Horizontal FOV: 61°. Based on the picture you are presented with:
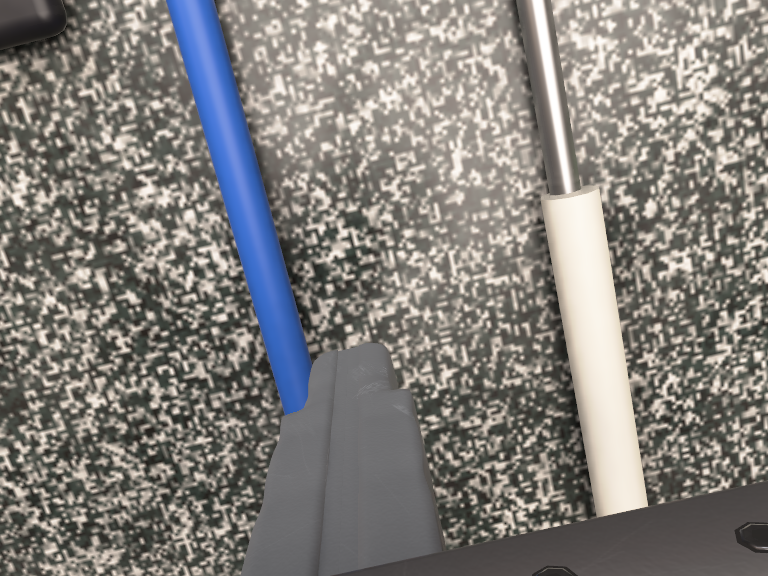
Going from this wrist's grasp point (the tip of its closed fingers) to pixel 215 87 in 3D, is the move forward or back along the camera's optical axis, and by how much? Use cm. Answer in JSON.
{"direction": "forward", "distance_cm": 3.8}

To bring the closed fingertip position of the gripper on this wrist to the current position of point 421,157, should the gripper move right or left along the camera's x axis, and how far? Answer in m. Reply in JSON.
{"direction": "right", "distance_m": 0.022}

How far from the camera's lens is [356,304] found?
0.258 meters

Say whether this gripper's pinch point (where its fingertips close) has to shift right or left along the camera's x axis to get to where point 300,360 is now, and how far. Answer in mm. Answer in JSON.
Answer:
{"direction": "left", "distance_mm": 25}

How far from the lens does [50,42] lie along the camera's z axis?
230 mm

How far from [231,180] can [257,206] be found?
1.3 centimetres

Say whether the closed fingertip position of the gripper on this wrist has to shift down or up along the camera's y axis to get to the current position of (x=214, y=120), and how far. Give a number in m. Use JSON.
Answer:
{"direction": "up", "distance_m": 0.086}

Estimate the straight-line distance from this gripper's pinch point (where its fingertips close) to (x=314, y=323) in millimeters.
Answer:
80

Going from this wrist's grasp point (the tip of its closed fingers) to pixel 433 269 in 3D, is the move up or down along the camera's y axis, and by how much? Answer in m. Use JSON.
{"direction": "up", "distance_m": 0.035}

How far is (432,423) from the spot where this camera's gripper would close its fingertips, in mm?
98

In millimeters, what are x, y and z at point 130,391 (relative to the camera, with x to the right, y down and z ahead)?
(-103, 42, 264)

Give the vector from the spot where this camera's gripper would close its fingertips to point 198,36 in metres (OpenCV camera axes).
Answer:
(-0.055, -0.113, 0.034)

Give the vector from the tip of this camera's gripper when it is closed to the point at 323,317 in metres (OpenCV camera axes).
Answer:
(-0.017, -0.016, 0.076)

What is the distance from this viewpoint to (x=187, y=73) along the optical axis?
0.739ft

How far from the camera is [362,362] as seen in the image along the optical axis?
6.49 inches

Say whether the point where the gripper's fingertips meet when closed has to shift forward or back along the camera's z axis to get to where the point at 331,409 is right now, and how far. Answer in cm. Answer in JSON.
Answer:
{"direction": "back", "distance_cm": 4.3}

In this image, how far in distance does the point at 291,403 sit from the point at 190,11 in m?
0.145

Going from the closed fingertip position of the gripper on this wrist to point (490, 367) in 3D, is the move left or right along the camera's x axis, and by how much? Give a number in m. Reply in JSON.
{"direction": "right", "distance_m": 0.051}

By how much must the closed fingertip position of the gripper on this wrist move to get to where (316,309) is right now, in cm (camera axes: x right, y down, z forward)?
(-2.0, -1.9, 7.5)
